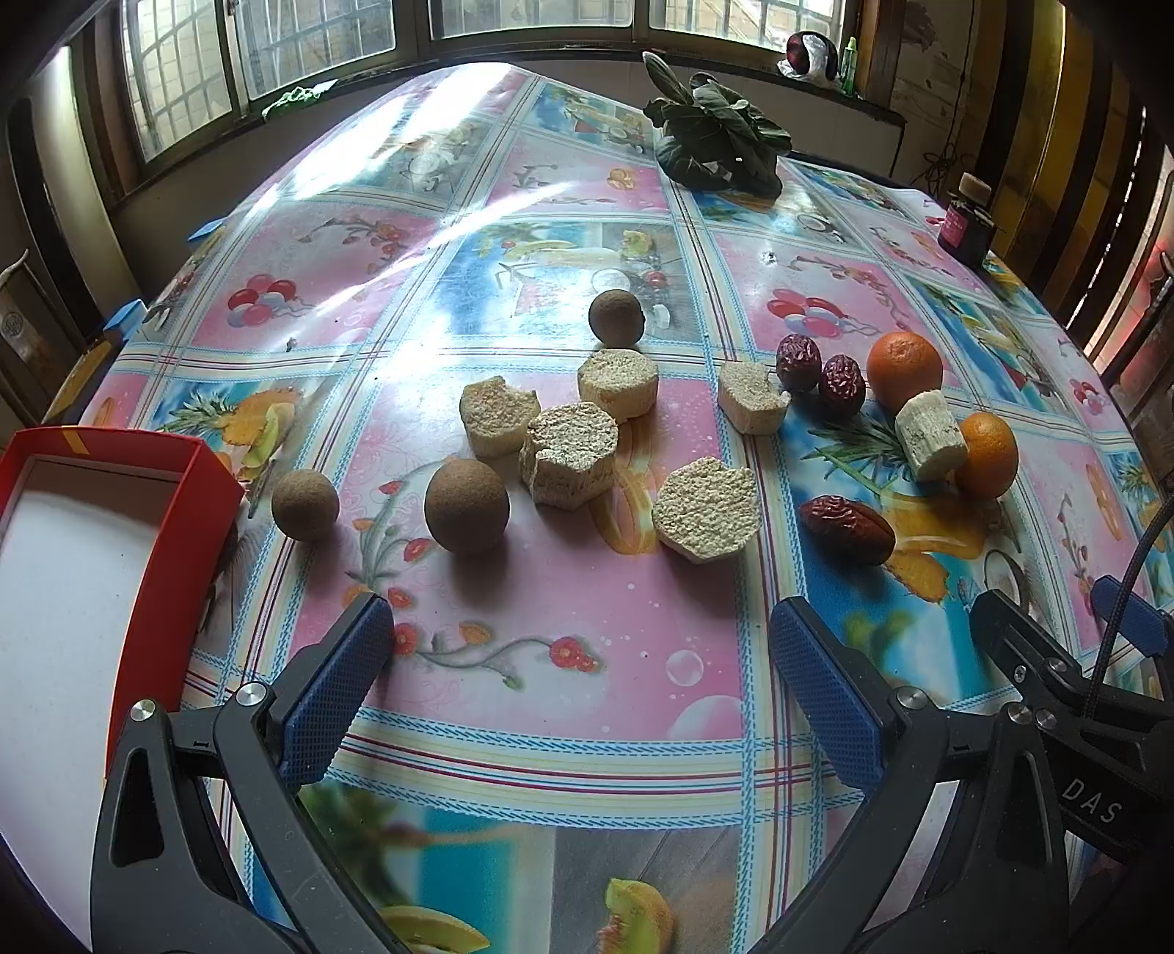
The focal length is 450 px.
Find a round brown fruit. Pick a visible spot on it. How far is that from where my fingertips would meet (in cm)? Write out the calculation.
Where the fingertips would meet: pixel (581, 597), depth ≈ 13.1 cm
Round brown fruit: pixel (467, 501), depth ≈ 11.3 cm
Ahead = object depth - fingertip depth = 11.3 - 13.1 = -1.8 cm
Right of the fingertips ≈ -2.9 cm
Down from the fingertips ≈ -2.9 cm
Distance = √(ahead² + right² + down²) = √((-1.8)² + (-2.9)² + (-2.9)²) = 4.5 cm
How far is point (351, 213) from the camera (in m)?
0.229
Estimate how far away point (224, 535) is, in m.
0.122
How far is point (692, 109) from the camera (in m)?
0.270
